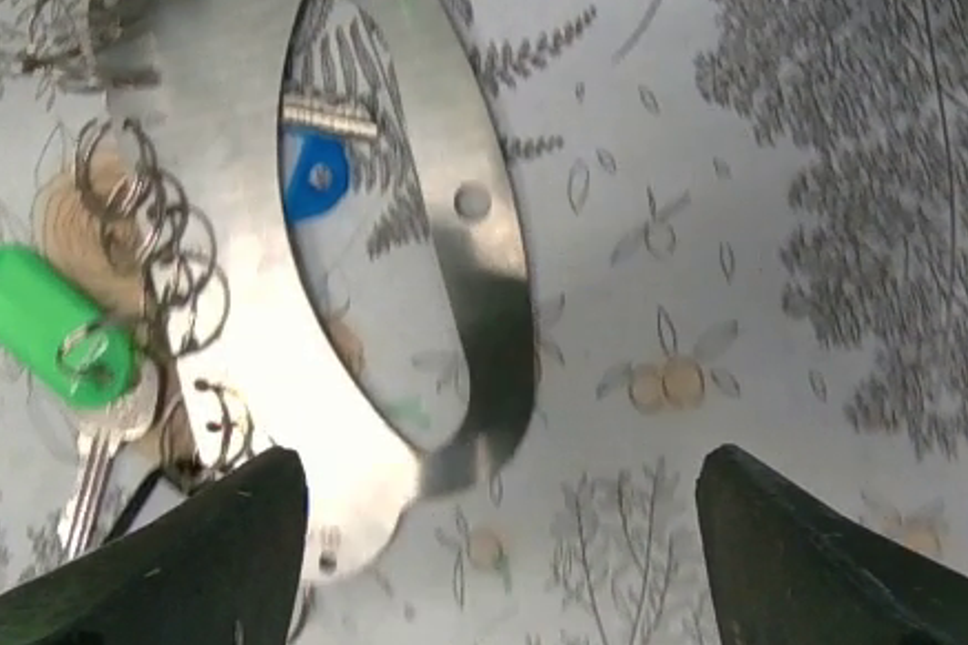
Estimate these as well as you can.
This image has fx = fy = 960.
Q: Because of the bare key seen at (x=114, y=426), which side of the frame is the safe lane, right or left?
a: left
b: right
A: b: right
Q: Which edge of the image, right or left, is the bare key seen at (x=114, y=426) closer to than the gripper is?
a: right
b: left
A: b: left
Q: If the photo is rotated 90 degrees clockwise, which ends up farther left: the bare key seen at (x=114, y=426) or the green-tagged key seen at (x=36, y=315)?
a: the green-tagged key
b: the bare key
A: b: the bare key
